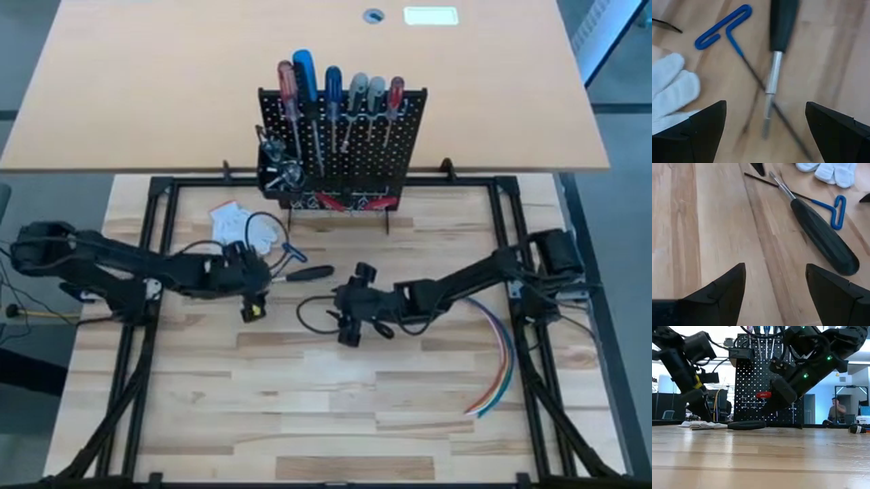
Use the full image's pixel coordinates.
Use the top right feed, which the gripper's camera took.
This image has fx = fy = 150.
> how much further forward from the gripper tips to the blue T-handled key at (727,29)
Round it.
Around 3 inches forward.
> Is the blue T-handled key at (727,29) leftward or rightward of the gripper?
That's left.
